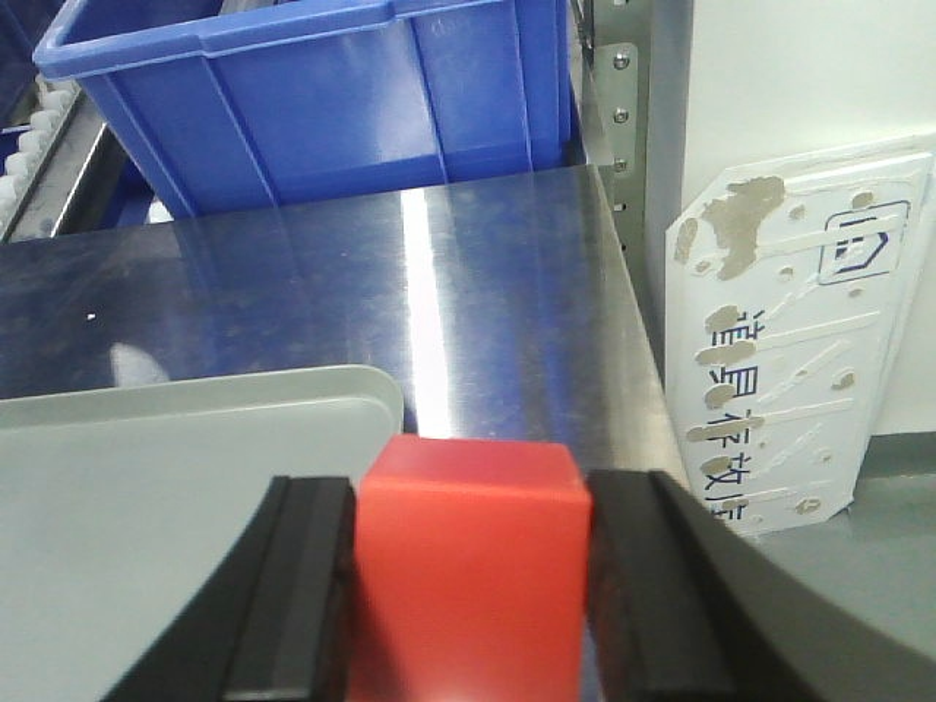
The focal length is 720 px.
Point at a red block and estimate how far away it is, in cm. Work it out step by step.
Position in the image: (471, 505)
Opposite edges: (356, 567), (586, 574)
Apparent span = √((586 - 356)² + (574 - 567)²) = 230 px
Actual span ≈ 3.2 cm
Distance from the camera = focal length · actual span / apparent span = 720 · 3.2 / 230 = 10.0 cm
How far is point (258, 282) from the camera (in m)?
0.486
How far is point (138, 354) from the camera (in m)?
0.450
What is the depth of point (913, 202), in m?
0.824
